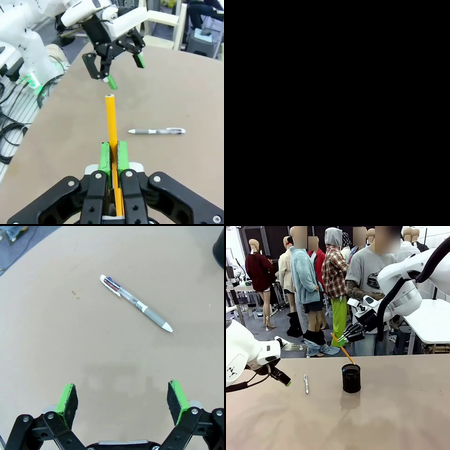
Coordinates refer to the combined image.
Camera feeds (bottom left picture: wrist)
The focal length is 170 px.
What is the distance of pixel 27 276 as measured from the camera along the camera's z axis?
0.295 meters

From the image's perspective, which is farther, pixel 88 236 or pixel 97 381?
pixel 88 236

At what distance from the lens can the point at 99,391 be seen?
0.246 m

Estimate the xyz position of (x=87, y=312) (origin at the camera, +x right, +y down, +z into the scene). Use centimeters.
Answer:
(-4.0, -4.0, 26.4)

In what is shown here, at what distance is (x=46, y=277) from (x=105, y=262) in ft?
0.370

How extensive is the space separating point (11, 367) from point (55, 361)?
100 millimetres

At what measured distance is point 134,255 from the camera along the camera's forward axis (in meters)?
0.263

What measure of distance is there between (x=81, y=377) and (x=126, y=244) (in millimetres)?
237

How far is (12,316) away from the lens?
0.950ft

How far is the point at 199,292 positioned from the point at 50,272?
10.30 inches

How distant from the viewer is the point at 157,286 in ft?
0.822

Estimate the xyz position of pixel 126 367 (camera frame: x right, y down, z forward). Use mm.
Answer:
(21, 43, 243)

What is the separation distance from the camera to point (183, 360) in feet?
0.756

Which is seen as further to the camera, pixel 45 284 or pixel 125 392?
pixel 45 284

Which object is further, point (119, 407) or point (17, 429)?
point (119, 407)

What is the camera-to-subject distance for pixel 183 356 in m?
0.231

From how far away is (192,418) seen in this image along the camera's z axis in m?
0.085
